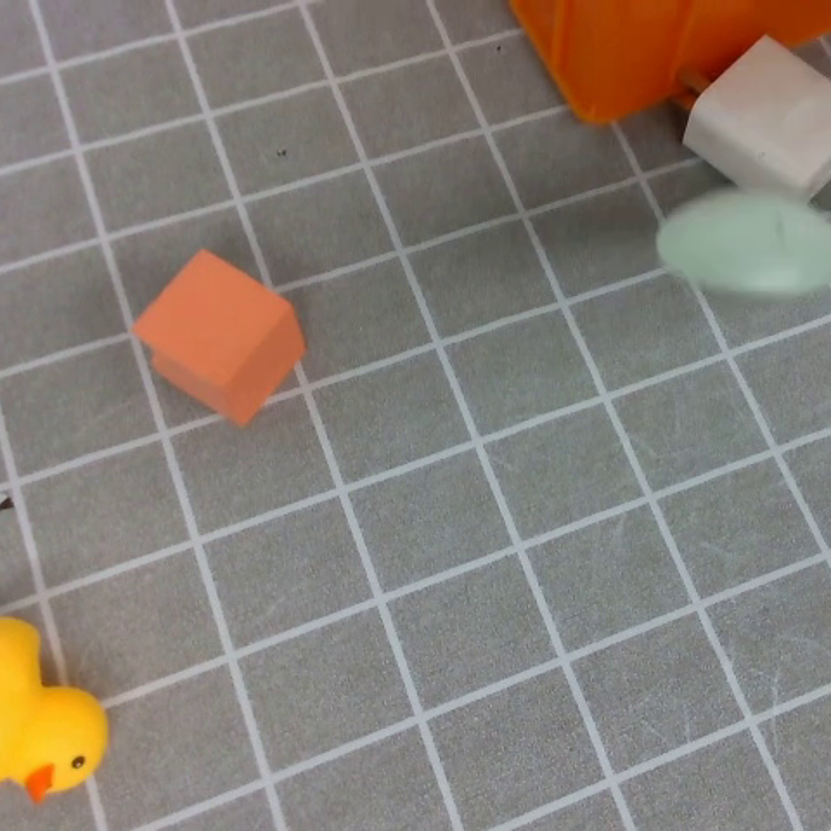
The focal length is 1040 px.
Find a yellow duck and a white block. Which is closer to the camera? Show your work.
Yellow duck: at (33, 729), depth ≈ 29.3 cm
White block: at (778, 118), depth ≈ 41.0 cm
Compare the depths: 29.3 < 41.0
Answer: yellow duck
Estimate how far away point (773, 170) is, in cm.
40.6
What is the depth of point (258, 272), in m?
0.40
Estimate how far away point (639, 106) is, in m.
0.43
